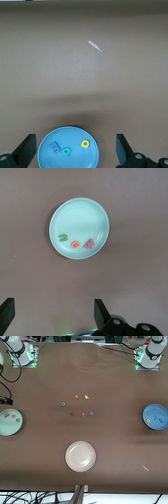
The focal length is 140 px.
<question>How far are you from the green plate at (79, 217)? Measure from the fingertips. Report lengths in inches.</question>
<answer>13.3 in</answer>
